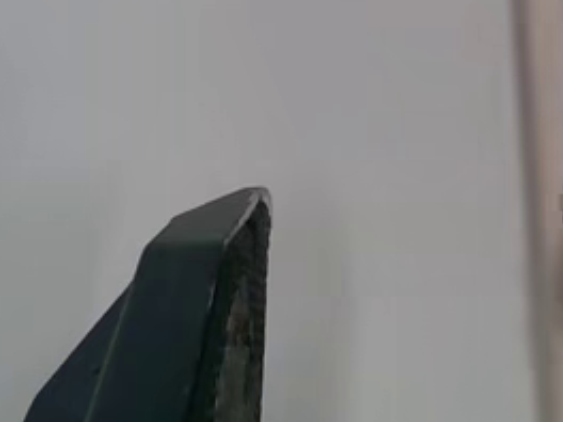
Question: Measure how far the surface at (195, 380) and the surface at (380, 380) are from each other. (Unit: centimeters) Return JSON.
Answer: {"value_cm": 9.0}

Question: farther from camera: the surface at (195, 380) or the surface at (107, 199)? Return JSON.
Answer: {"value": "surface at (107, 199)"}

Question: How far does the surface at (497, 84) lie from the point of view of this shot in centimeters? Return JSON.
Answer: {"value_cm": 16.5}

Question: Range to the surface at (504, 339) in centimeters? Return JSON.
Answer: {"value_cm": 14.9}

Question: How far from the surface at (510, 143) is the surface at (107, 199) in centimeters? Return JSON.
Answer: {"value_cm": 8.1}

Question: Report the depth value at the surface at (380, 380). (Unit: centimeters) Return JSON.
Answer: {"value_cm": 15.1}

